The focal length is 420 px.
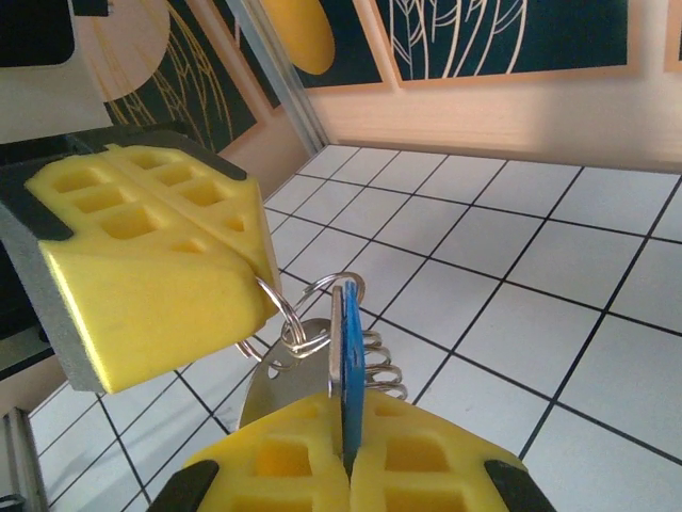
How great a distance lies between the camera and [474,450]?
0.065 m

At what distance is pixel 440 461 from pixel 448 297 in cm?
40.6

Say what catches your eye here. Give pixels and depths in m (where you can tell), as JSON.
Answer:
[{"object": "small wire coil", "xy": [386, 362]}, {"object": "flat silver tag", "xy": [279, 394]}, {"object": "keys", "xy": [346, 341], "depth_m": 0.074}, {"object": "keyring", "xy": [279, 316]}]

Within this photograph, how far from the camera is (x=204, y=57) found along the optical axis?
0.731m

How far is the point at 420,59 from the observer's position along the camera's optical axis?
1.962 feet

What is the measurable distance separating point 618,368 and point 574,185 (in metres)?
0.246

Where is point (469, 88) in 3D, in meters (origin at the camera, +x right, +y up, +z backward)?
(0.177, 0.237, -0.576)

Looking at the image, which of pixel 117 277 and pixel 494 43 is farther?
pixel 494 43

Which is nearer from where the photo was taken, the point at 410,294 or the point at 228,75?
the point at 410,294

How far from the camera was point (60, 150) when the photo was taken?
119 millimetres

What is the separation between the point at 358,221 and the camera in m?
0.634

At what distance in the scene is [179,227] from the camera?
0.087 metres

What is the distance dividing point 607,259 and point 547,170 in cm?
17.2

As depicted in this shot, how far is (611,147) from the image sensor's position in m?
0.497

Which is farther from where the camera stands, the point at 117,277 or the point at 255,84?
the point at 255,84

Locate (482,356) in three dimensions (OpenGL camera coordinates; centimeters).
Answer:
(13.3, -9.1, -39.5)

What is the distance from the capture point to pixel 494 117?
580mm

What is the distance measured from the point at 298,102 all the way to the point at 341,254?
404mm
